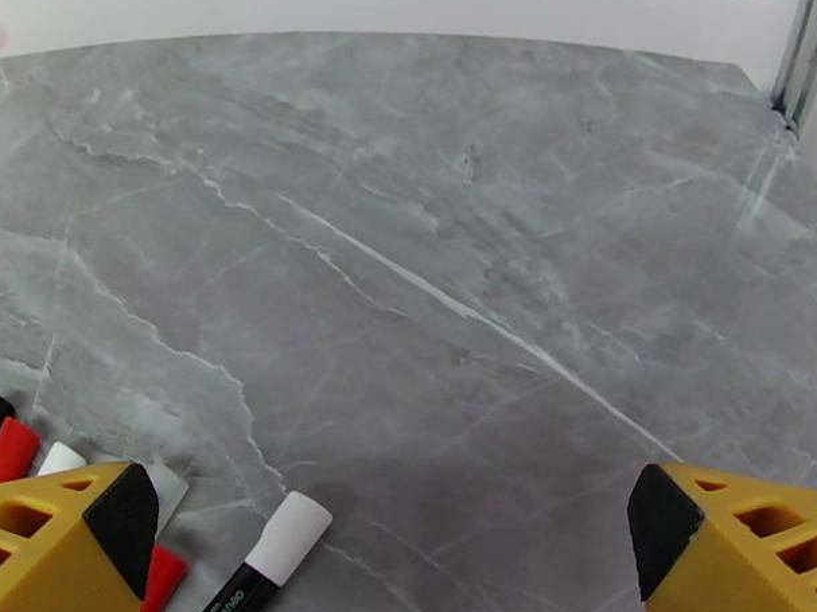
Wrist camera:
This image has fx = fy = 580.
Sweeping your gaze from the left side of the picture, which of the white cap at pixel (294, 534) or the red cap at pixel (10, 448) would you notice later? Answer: The white cap
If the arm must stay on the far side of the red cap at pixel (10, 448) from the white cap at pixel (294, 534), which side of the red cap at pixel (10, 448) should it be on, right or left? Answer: Left
